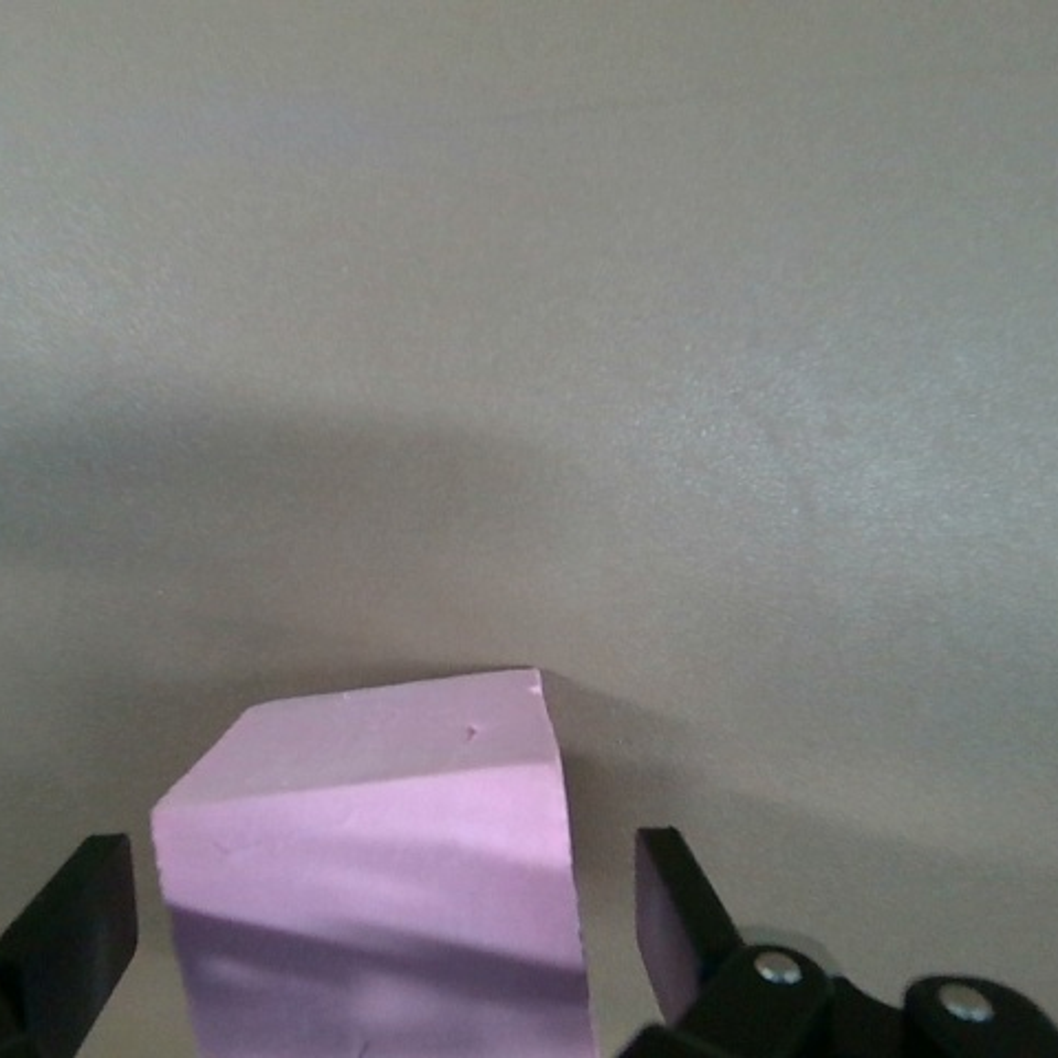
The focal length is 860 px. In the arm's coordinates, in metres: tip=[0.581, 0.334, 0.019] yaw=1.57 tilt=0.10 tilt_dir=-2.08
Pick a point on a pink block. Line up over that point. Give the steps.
Pink block: at (373, 873)
Where the gripper would land: (387, 842)
Gap right in the image: about 0.004 m
Gap up in the image: about 0.012 m, ignoring height (the point only appears below the landing spot because of the viewpoint)
Image right, in the arm's axes = (cos(yaw), sin(yaw)) = (cos(1.57), sin(1.57)) = (0.001, 1.000)
Image up, in the arm's axes = (-sin(yaw), cos(yaw)) = (-1.000, 0.001)
Move = gap right * image right + gap up * image up = 0.004 * (0.001, 1.000) + 0.012 * (-1.000, 0.001) = (-0.012, 0.004) m
Target = tip + move = (0.581, 0.334) + (-0.012, 0.004) = (0.569, 0.338) m
Length of the move = sqrt((-0.012)^2 + 0.004^2) = 0.013 m
Lined up to begin with (within 0.02 m)? 0.013 < 0.02, so yes
